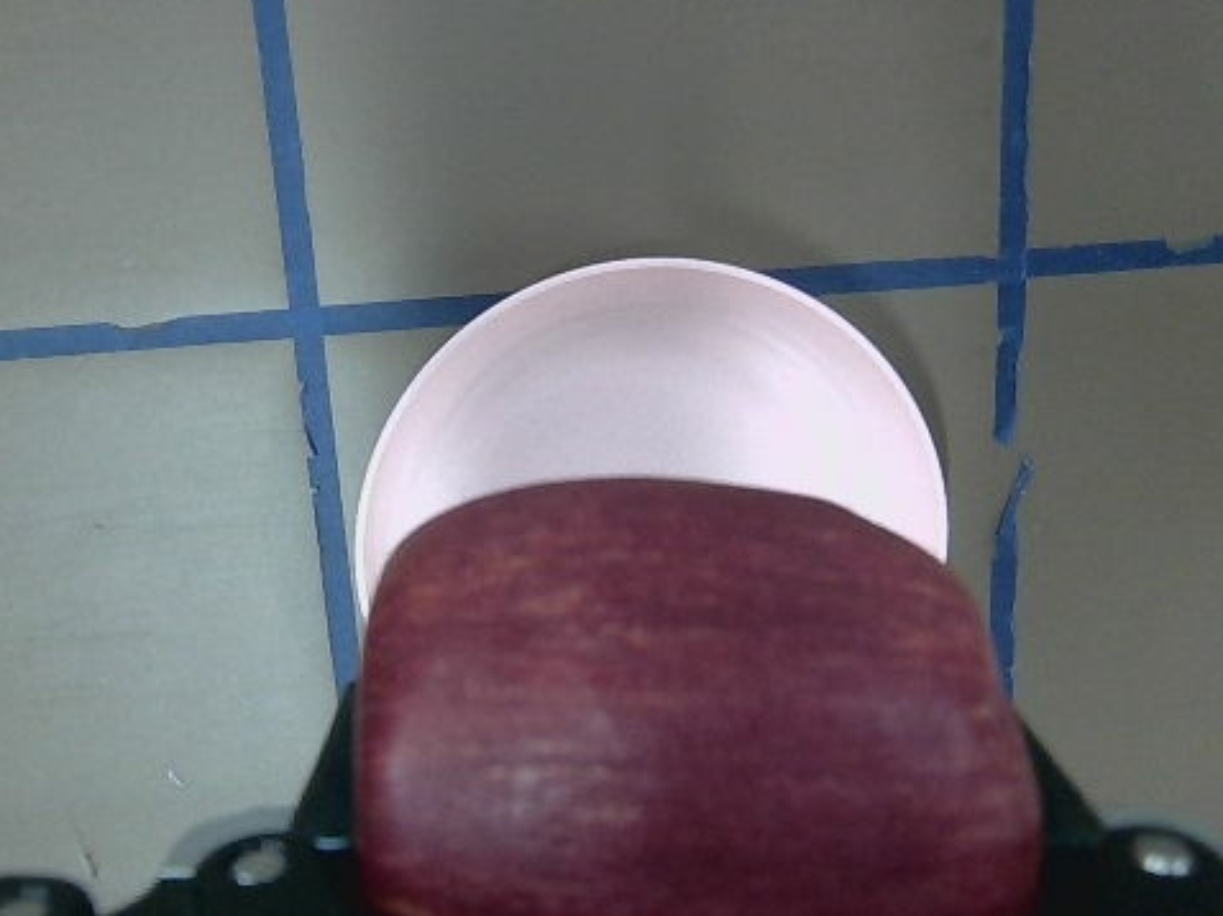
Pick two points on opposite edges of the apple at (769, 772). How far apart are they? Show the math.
Real size ≈ 6.9 cm
Edge pixels: (356, 772), (1029, 772)
Apparent size = 1029 - 356 = 673 px
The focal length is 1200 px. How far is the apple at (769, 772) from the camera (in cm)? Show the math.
Distance from the camera = focal length * real size / apparent size = 1200 * 6.9 / 673 = 12.3 cm
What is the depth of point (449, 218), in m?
0.39
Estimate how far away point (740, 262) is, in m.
0.40
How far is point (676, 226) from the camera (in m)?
0.40
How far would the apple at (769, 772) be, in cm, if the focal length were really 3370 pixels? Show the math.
Distance from the camera = focal length * real size / apparent size = 3370 * 6.9 / 673 = 34.6 cm
